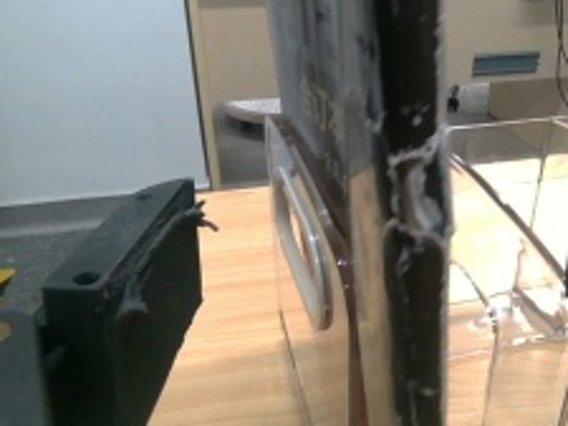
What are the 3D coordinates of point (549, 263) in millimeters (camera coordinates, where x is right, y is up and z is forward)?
(88, -17, 177)

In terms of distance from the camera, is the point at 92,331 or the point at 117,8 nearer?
the point at 92,331

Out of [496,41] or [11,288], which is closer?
[11,288]

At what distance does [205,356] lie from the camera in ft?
1.067

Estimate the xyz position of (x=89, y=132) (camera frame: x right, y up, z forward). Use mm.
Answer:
(-527, 223, 1528)

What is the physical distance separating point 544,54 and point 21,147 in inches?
60.22

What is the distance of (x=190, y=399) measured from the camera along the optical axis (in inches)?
11.84

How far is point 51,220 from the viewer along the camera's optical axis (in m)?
1.635

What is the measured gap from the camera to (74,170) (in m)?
1.579

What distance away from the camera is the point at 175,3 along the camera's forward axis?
137.7 cm

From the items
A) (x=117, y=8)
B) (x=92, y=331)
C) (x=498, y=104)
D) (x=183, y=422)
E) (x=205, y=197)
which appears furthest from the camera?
(x=498, y=104)

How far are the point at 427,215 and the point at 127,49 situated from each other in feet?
4.875

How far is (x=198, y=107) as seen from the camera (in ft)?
4.979

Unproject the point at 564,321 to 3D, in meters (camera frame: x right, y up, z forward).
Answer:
(0.093, -0.036, 0.177)

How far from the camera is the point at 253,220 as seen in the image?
44.8cm

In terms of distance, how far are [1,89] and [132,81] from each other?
327 mm

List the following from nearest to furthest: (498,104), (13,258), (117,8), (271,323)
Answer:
1. (271,323)
2. (117,8)
3. (13,258)
4. (498,104)

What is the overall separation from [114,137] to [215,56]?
1.179 ft

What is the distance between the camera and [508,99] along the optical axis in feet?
6.640

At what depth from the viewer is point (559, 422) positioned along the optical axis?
0.624 ft

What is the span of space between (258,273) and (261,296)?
2.5 centimetres

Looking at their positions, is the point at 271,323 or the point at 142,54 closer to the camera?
the point at 271,323

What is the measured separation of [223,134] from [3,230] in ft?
2.748
